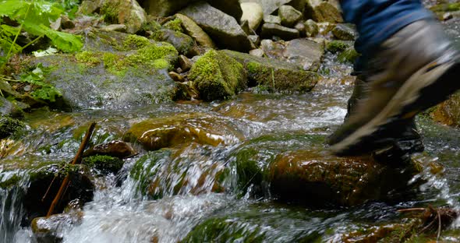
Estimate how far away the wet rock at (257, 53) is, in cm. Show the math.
Opposite edges: (249, 52), (264, 52)
Actual size ≈ 30.5 cm
Apparent size = 264 - 249 = 15 px
Focal length ≈ 410 px
Depth = focal length · actual size / apparent size = 410 · 30.5 / 15 = 833.7 cm
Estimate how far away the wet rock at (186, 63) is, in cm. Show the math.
Opposite edges: (183, 55), (183, 71)
Actual size ≈ 27.1 cm
Apparent size = 71 - 55 = 16 px
Depth = focal length · actual size / apparent size = 410 · 27.1 / 16 = 694.4 cm
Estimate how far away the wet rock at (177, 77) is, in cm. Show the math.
Opposite edges: (168, 73), (184, 79)
Actual size ≈ 26.4 cm
Apparent size = √((184 - 168)² + (79 - 73)²) = 17 px
Depth = focal length · actual size / apparent size = 410 · 26.4 / 17 = 636.7 cm
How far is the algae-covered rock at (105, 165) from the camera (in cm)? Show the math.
Opposite edges: (82, 162), (122, 165)
Actual size ≈ 35.2 cm
Apparent size = √((122 - 82)² + (165 - 162)²) = 40 px
Depth = focal length · actual size / apparent size = 410 · 35.2 / 40 = 360.8 cm
